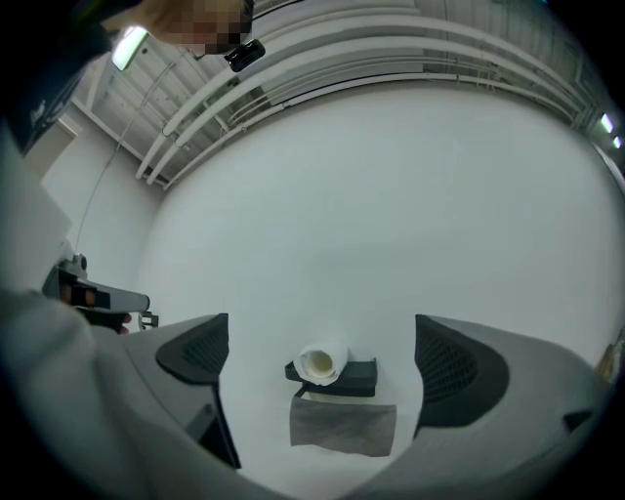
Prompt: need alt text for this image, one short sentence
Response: Open robot gripper facing a white roll and a gray sheet on a white surface.

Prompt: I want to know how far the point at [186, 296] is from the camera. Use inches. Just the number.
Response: 20.3

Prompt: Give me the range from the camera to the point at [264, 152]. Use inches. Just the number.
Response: 27.5

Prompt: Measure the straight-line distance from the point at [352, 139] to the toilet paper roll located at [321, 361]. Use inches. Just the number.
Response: 28.1

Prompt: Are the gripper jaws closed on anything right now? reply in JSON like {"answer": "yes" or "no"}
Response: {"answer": "no"}

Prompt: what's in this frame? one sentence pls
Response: A fisheye wrist view shows two gripper jaws open around a white roll on a dark holder with a gray sheet hanging below it, against a plain white surface.

